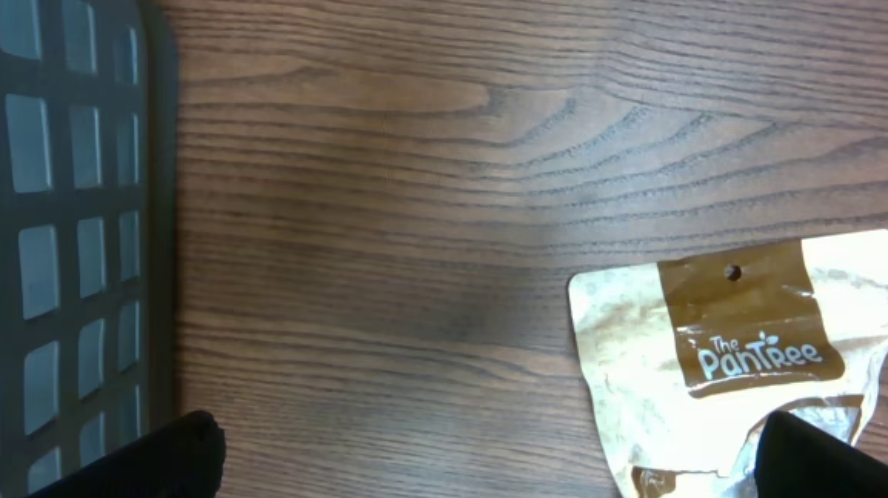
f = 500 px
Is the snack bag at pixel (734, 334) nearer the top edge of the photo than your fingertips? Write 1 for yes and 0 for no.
1
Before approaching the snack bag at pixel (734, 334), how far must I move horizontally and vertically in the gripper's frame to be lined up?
0.121 metres to the right; 0.061 metres down
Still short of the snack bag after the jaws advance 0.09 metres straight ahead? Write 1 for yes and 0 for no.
1
